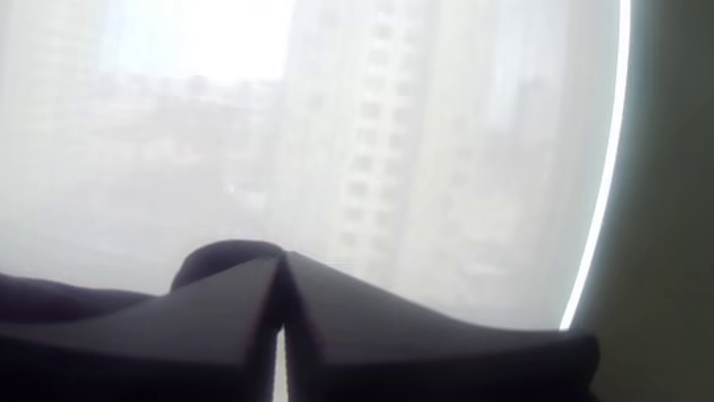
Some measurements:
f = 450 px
In the real scene, the spot at pixel (337, 161) and the spot at pixel (34, 244) are separated by 21 inches, point to point.
As the crow flies, the spot at pixel (90, 255) to the spot at pixel (385, 78) is 22 inches.
The scene depth at the spot at pixel (556, 40) is 27 inches.
The spot at pixel (337, 161) lies at roughly 27 inches from the camera.
The camera sees the spot at pixel (34, 244) at a depth of 25 inches.
Measured from the camera, the spot at pixel (385, 78) is 26 inches away.
